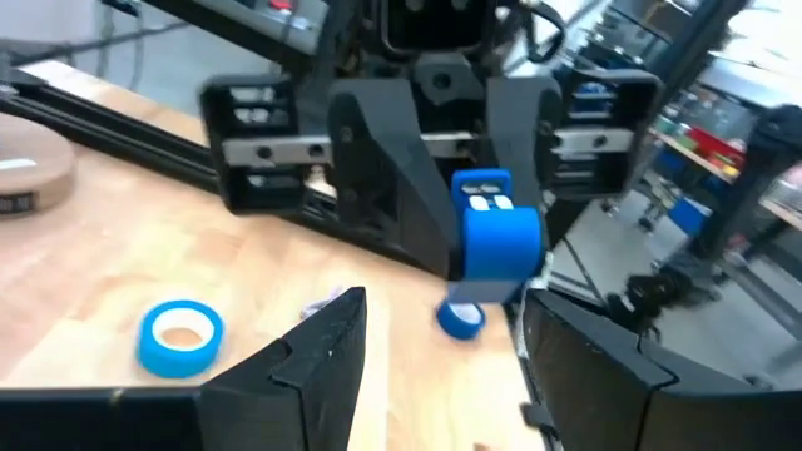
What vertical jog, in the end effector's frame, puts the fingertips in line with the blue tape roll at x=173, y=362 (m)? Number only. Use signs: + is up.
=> -0.147
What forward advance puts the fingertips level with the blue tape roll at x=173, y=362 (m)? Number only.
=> 0.161
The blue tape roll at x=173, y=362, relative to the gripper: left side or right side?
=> left
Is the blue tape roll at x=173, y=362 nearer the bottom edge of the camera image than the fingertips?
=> yes
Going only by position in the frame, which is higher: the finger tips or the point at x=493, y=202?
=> the point at x=493, y=202
